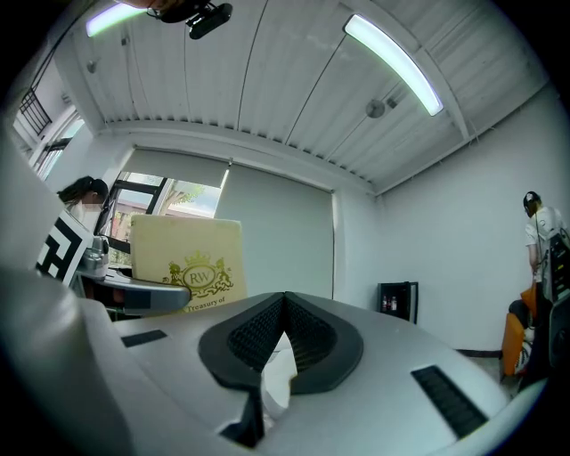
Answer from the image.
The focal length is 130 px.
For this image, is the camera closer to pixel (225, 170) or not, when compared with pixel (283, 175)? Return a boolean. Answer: true
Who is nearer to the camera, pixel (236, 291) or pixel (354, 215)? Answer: pixel (236, 291)
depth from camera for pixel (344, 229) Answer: 1.90 metres
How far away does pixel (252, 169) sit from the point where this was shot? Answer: 1.87 metres
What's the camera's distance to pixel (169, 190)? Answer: 1.59 metres
